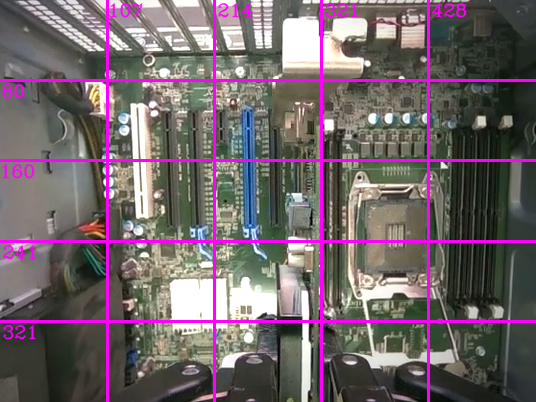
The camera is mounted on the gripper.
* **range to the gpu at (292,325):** 12.6 centimeters
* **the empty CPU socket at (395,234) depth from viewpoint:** 29.9 centimeters
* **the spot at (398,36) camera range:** 26.5 centimeters
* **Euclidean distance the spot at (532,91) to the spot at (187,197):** 26.7 centimeters
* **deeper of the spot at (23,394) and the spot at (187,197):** the spot at (187,197)
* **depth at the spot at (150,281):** 30.5 centimeters
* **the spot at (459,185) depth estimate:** 29.4 centimeters
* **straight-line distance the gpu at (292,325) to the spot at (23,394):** 14.9 centimeters
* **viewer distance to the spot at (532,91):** 26.9 centimeters
